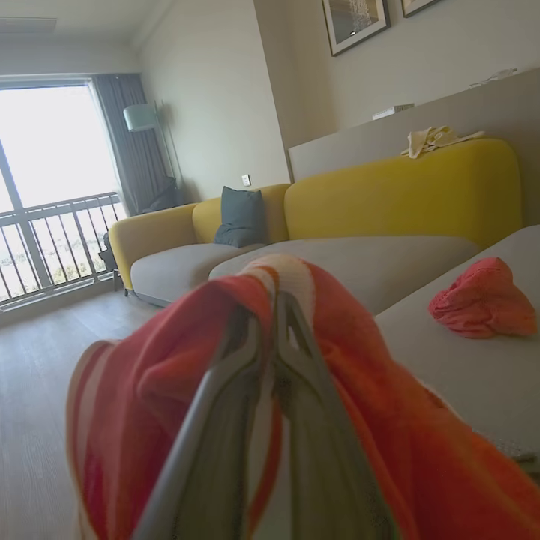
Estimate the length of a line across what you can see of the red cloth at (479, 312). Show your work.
True size ≈ 11.7 cm
Opposite edges: (452, 329), (519, 289)
Size in the image = √((519 − 452)² + (329 − 289)²) = 78 px
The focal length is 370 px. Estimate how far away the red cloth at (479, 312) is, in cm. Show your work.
Depth = focal length × true size ÷ size in the image = 370 × 11.7 ÷ 78 = 55.5 cm
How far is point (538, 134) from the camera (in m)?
1.26
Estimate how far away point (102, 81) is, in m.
3.26
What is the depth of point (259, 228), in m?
2.09
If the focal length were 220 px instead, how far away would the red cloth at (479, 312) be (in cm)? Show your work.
Depth = focal length × true size ÷ size in the image = 220 × 11.7 ÷ 78 = 33.0 cm
